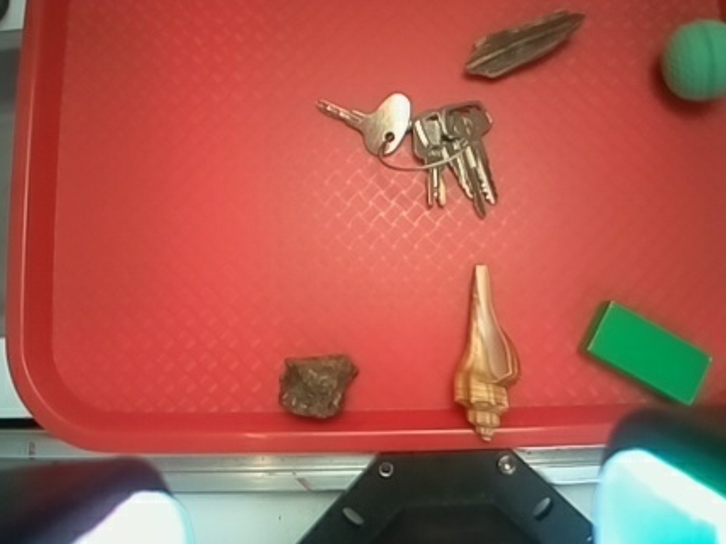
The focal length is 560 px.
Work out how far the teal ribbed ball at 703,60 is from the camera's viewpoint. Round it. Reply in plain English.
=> The scene depth at the teal ribbed ball at 703,60 is 28 cm.
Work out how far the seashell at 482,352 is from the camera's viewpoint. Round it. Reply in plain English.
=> The scene depth at the seashell at 482,352 is 27 cm.
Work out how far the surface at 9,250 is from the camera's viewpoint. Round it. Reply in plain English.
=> The scene depth at the surface at 9,250 is 29 cm.
